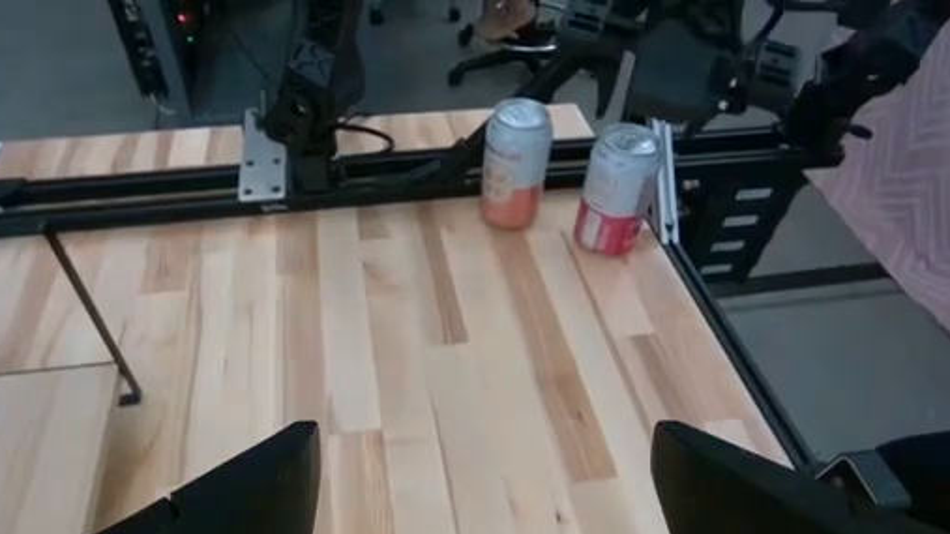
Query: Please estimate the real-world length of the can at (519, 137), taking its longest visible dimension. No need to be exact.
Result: In the real world, the longest dimension of the can at (519, 137) is about 5 inches.
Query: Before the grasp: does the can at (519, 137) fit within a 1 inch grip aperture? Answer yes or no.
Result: no
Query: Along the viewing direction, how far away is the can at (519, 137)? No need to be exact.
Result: In this image, the depth of the can at (519, 137) is roughly 24 inches.
